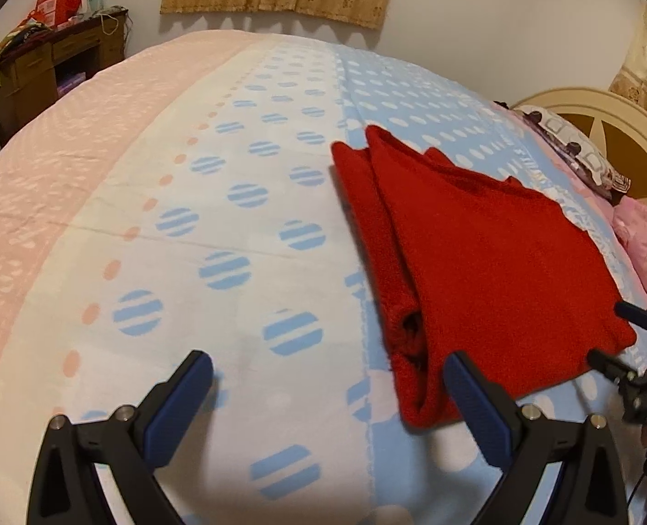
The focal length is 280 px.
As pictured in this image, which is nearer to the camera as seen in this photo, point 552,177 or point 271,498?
point 271,498

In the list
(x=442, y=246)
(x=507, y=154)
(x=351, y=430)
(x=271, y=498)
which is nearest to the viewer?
(x=271, y=498)

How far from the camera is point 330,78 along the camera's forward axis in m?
0.436

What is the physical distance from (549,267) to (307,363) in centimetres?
25.8

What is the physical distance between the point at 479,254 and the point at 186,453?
21.8cm

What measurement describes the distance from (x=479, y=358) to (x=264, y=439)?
0.119 m

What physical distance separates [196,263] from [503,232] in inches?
10.43

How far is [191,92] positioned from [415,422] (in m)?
0.434

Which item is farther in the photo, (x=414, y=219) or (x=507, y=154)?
(x=507, y=154)

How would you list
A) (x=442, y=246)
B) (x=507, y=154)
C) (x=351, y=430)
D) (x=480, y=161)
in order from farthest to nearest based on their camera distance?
(x=507, y=154)
(x=480, y=161)
(x=442, y=246)
(x=351, y=430)

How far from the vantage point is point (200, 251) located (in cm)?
16.1

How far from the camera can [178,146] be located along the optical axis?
0.223m

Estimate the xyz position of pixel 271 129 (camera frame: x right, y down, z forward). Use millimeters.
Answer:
(-56, -144, 274)

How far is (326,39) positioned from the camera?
1.514 m

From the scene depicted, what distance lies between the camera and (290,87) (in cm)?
37.0

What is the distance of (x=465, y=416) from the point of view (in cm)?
8.0

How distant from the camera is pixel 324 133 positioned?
0.289 meters

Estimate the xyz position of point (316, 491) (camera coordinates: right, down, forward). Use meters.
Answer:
(-0.003, 0.099, 0.091)

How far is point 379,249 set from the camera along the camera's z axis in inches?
6.60

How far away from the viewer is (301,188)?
22.0 cm

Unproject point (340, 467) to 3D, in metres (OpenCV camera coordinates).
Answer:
(0.008, 0.092, 0.101)

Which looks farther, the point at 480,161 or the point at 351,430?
the point at 480,161

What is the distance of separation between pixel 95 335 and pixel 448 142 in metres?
0.474
